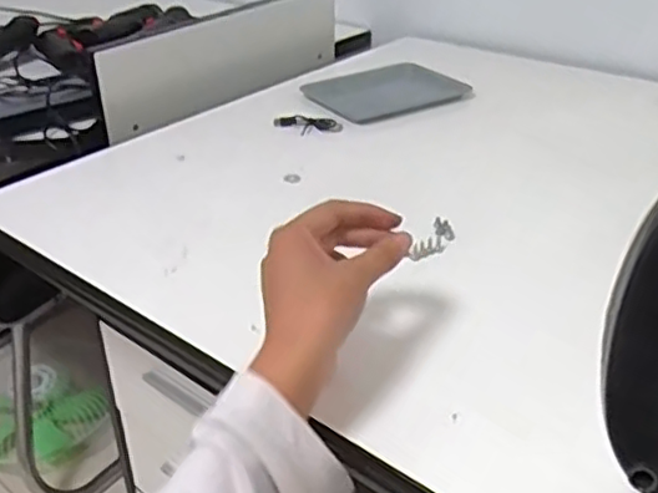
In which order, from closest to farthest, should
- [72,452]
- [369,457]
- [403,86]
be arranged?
[369,457] < [403,86] < [72,452]

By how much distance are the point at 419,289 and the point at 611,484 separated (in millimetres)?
183

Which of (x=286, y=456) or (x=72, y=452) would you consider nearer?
(x=286, y=456)

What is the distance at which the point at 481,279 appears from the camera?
0.556m

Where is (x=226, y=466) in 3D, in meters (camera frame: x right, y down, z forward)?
(-0.047, 0.101, 0.347)

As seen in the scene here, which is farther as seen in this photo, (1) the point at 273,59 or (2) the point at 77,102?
(1) the point at 273,59

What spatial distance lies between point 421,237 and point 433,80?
1.286 feet

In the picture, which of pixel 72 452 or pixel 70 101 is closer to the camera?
pixel 70 101

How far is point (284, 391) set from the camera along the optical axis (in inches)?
14.75

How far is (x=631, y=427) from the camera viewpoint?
346 mm

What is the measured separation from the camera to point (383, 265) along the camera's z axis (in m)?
0.441

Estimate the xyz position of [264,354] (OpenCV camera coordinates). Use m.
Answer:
(-0.033, 0.056, 0.390)

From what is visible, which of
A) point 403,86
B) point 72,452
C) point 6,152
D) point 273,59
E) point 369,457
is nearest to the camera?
point 369,457

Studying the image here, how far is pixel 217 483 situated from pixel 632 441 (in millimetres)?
189

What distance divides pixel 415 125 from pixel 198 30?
11.26 inches

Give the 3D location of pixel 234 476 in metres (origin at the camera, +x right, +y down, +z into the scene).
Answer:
(-0.043, 0.105, 0.344)

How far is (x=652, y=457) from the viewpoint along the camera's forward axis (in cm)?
34.5

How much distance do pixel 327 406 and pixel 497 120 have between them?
0.512m

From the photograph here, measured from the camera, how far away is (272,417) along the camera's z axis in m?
0.366

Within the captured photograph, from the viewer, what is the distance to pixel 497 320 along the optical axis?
0.516 m

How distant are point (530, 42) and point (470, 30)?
16.2cm

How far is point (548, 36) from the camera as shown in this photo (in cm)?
197.0

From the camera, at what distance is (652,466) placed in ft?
1.133
